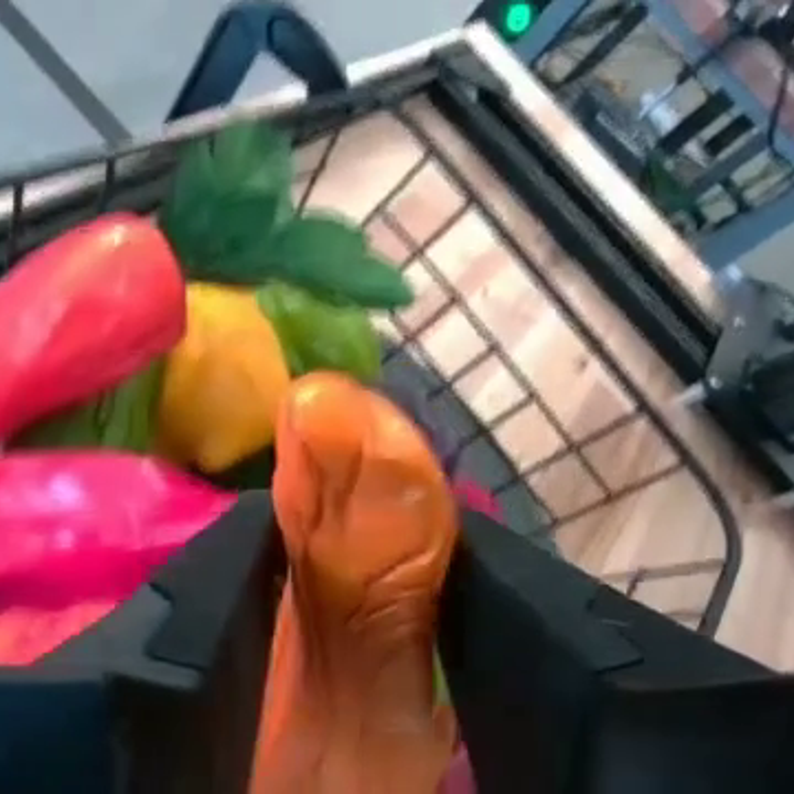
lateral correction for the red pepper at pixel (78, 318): left
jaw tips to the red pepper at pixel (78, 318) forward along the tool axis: 0.08 m
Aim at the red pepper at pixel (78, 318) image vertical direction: up
